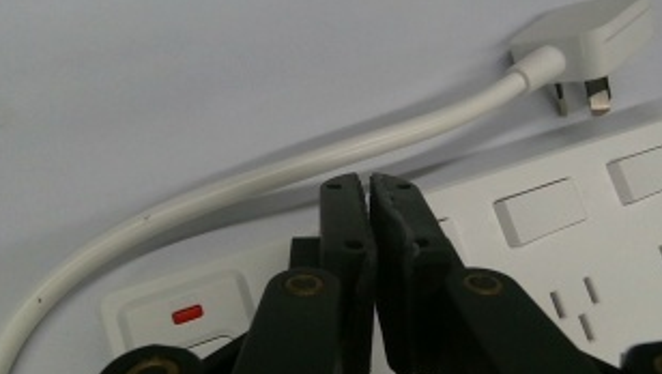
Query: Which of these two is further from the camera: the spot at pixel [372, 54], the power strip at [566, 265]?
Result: The spot at pixel [372, 54].
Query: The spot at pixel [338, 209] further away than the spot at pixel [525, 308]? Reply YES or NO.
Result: YES.
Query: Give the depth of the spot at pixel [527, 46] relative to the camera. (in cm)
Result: About 16.0 centimetres.
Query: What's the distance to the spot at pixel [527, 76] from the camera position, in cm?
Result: About 14.7 centimetres.
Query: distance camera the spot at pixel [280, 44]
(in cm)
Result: About 15.6 centimetres.
